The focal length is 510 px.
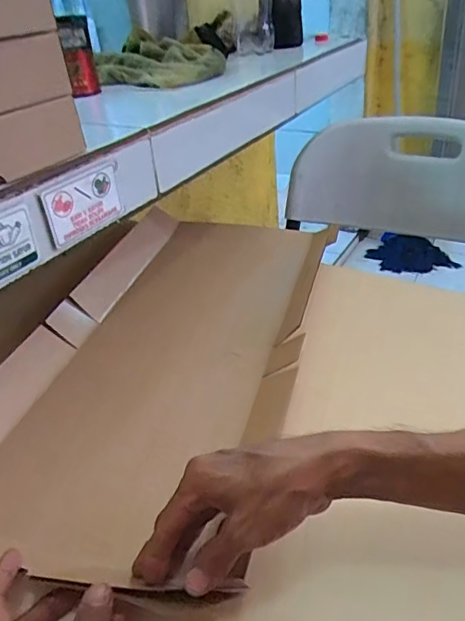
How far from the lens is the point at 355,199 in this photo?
987mm

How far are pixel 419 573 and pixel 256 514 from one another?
0.160 metres

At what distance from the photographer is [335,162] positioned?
94.4 cm

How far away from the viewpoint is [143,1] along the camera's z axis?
0.869 meters

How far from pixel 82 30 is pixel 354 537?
27.69 inches

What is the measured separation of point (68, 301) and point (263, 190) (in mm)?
856

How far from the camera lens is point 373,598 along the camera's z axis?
367 mm

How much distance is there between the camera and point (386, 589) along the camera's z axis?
372 millimetres

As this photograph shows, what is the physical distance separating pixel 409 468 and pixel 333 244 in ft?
1.476

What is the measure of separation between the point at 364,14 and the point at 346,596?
1880mm

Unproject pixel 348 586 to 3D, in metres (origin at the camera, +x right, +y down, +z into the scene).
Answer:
(0.085, 0.202, 0.373)

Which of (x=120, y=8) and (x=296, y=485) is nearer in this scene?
(x=296, y=485)

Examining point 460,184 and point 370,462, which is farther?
point 460,184

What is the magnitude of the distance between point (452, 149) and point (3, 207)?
0.807 m

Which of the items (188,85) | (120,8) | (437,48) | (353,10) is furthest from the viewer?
(437,48)

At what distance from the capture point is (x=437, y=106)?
2.400 metres

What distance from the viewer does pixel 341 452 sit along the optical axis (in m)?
0.318

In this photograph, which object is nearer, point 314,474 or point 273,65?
point 314,474

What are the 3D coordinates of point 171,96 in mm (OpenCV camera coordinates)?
(-89, -316, 767)

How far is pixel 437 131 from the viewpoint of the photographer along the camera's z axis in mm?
903

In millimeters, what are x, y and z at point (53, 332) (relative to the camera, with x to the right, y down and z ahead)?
(-202, 25, 605)

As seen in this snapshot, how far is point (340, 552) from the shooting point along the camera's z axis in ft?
1.280

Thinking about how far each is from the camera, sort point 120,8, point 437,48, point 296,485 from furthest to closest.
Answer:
point 437,48
point 120,8
point 296,485
